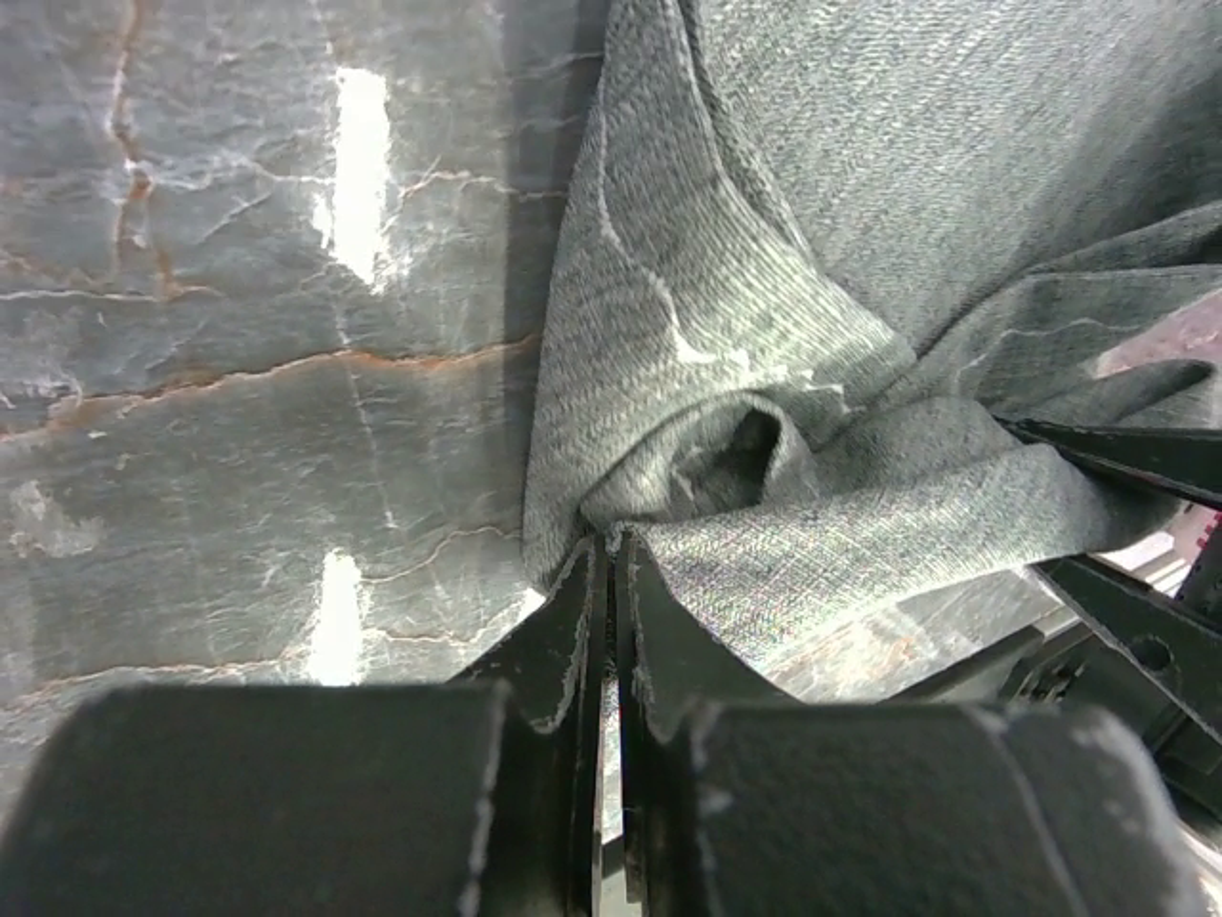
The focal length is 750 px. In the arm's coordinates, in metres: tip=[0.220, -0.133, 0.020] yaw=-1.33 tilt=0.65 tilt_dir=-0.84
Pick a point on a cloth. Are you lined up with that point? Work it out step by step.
Cloth: pixel (867, 228)
Going straight down, the gripper lands at: (571, 513)
Gap right in the picture ≈ 0.079 m
Gap up in the picture ≈ 0.048 m
Picture right, in the arm's axes = (cos(yaw), sin(yaw)) = (cos(-1.33), sin(-1.33)) = (0.238, -0.971)
Picture up, in the arm's axes = (-sin(yaw), cos(yaw)) = (0.971, 0.238)
Move = gap right × picture right + gap up × picture up = 0.079 × (0.238, -0.971) + 0.048 × (0.971, 0.238) = (0.065, -0.065) m
Target = tip + move = (0.220, -0.133) + (0.065, -0.065) = (0.285, -0.198) m
Length of the move = √(0.065² + (-0.065)²) = 0.092 m
Lined up (within 0.02 m)? 0.092 ≥ 0.02, so no
